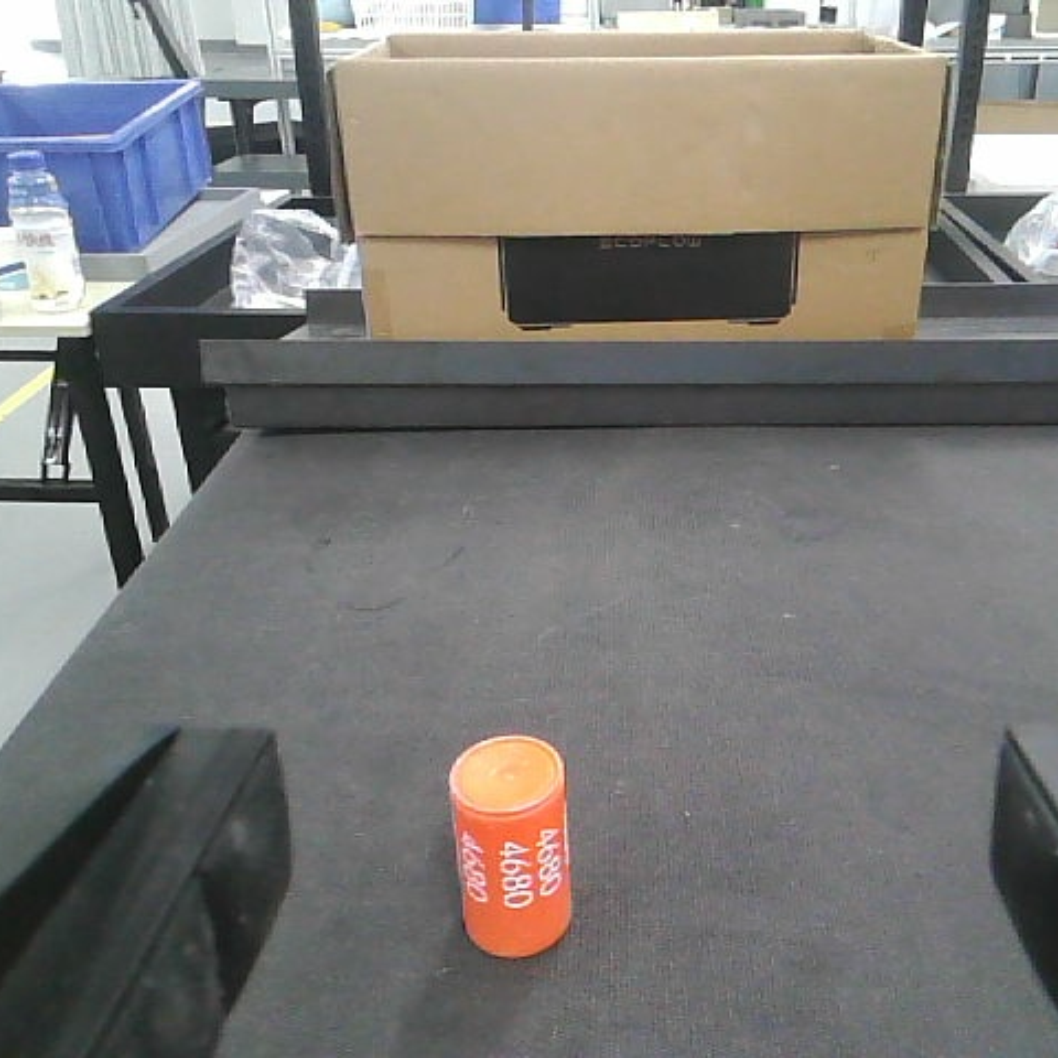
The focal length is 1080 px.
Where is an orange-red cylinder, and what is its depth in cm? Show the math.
Location: (510, 776)
Edge pixels: (505, 736), (517, 956)
Size in pixels = √((517 - 505)² + (956 - 736)²) = 220 px
Physical size ≈ 8.6 cm
Distance = focal length · physical size / size in pixels = 1080 · 8.6 / 220 = 42.2 cm
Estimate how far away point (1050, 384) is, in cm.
89.5
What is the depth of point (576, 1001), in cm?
42.1
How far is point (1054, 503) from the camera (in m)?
0.79
